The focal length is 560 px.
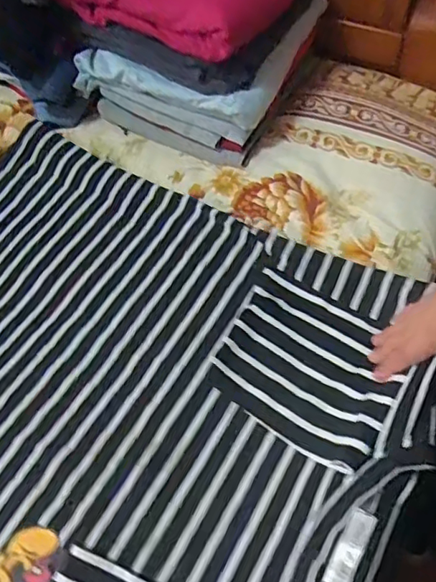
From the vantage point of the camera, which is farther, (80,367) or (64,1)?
(64,1)

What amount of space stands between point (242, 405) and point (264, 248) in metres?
0.168

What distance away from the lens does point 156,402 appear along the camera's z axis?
52.7 centimetres

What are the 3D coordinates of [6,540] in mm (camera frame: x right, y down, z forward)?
(-172, 202, 474)

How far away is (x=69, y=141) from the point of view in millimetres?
702

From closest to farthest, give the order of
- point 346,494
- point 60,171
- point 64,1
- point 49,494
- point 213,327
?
point 346,494 → point 49,494 → point 213,327 → point 64,1 → point 60,171

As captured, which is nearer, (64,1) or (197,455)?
(197,455)

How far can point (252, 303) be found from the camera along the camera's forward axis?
55.9cm

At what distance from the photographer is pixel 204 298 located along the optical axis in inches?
22.69

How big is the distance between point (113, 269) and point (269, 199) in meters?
0.191

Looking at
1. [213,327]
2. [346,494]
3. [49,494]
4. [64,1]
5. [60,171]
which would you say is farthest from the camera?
[60,171]

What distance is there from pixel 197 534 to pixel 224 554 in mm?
27

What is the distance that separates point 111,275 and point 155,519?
0.823 feet

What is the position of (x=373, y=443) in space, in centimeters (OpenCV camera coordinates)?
(12.2, 11.9, 44.5)

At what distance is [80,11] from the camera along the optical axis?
0.611 metres

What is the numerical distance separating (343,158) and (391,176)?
0.058 m

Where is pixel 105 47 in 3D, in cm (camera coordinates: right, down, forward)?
(-13.3, -28.5, 64.2)

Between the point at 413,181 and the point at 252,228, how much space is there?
190mm

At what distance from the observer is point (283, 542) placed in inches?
17.89

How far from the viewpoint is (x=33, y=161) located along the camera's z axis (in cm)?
69.9

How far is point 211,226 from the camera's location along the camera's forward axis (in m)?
0.612

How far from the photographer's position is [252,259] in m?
0.585

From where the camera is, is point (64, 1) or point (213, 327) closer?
point (213, 327)
